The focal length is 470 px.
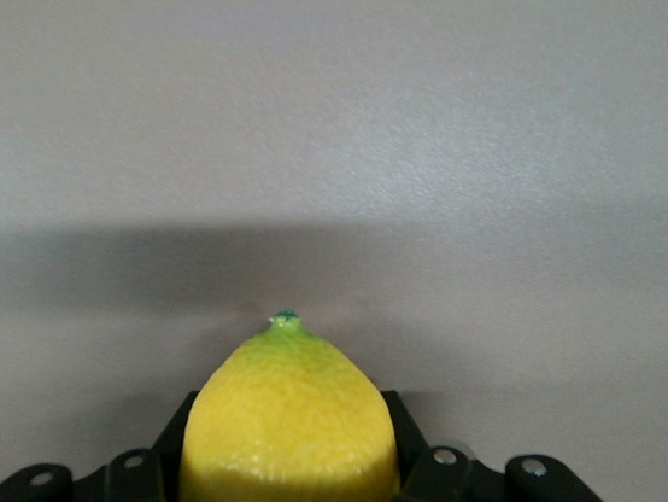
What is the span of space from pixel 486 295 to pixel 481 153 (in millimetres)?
49

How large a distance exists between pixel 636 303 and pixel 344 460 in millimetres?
121

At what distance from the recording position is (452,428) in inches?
6.61

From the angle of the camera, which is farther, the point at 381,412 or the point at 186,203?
the point at 186,203

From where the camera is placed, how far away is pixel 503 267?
16.3 centimetres

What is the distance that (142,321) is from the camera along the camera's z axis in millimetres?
162

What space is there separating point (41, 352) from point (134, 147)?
79 mm

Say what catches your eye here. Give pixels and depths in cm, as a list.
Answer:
- lemon [289, 424]: 11.3 cm

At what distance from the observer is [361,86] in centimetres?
15.7

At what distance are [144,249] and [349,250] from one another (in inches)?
2.79

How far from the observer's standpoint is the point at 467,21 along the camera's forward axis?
0.511 ft

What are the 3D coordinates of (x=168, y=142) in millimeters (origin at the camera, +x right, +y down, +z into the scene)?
(-57, -37, 157)

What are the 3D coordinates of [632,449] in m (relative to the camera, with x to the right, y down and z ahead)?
(0.107, 0.071, 0.170)

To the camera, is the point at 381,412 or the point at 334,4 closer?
the point at 381,412

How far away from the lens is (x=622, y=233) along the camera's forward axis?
0.163 meters

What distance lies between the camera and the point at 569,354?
16.6 cm

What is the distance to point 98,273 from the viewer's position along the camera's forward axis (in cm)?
16.0
